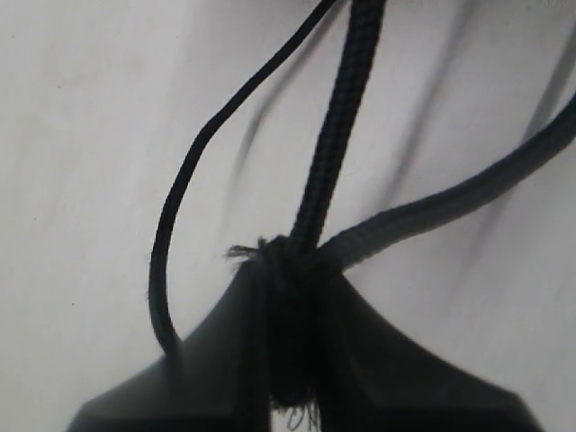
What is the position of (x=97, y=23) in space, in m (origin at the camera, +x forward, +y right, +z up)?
(0.295, -0.125, 0.114)

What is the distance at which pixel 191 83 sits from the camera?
278 millimetres

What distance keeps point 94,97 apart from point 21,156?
76 mm

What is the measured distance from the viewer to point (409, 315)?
0.814 ft

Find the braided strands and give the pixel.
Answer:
[333, 135]

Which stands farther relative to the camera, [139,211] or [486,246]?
[139,211]

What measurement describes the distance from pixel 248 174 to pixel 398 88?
10.0cm

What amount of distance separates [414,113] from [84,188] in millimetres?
224

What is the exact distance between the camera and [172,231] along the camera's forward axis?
29.0 centimetres

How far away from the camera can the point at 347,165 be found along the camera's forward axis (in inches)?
9.93

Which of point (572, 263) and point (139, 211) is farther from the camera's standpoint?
point (139, 211)

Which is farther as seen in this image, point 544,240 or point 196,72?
point 196,72

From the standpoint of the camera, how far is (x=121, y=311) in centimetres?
30.7

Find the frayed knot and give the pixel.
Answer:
(288, 265)

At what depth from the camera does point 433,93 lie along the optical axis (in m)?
0.236

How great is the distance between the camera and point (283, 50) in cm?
25.8

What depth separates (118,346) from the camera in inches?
12.21

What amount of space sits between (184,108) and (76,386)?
0.711 feet

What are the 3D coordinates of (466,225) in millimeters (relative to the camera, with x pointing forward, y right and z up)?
(235, 95, -16)
